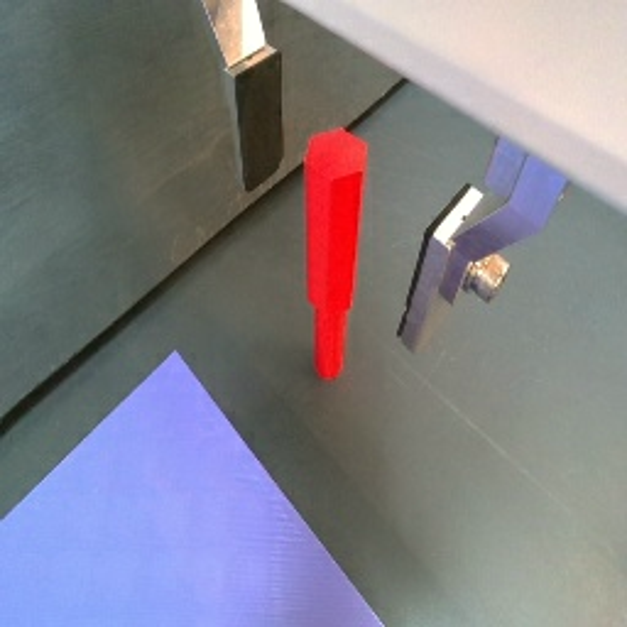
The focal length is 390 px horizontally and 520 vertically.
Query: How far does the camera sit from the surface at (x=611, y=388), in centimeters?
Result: Somewhere near 20.0 centimeters.
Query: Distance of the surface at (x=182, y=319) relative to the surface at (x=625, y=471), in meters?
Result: Straight line: 0.235 meters.
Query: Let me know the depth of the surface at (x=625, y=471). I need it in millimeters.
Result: About 179 millimeters.
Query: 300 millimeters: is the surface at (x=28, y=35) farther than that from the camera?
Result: Nope
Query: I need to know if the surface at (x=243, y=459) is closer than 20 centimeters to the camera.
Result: Yep
